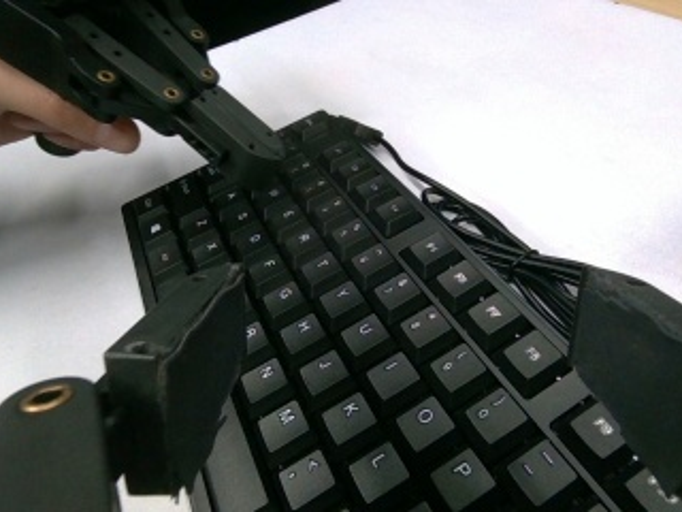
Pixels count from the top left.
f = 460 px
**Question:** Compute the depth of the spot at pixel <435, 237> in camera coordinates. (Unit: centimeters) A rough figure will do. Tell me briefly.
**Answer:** The spot at pixel <435, 237> has a depth from the camera of 19 cm.

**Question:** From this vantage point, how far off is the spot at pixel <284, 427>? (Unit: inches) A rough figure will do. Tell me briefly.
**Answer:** From the lens, the spot at pixel <284, 427> is about 6 in away.

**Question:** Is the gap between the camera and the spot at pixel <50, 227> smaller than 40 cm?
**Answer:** yep

